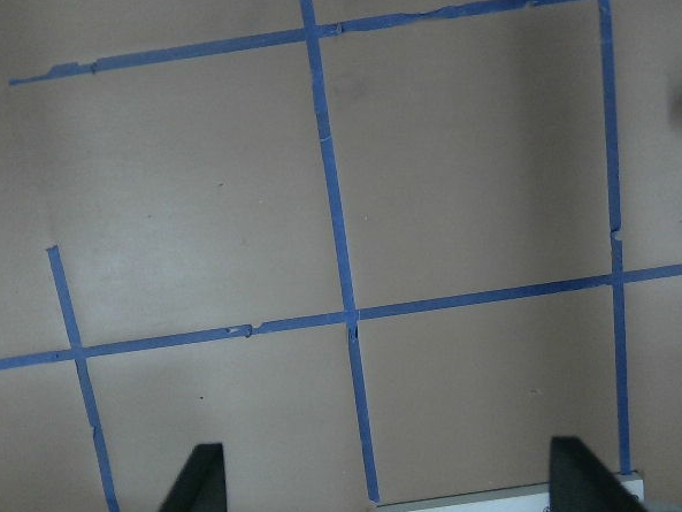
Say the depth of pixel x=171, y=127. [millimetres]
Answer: 446
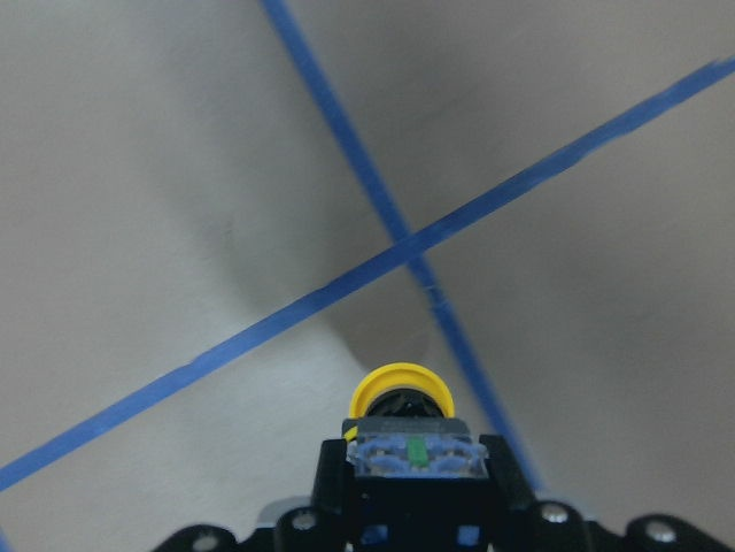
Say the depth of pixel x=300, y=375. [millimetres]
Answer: 262
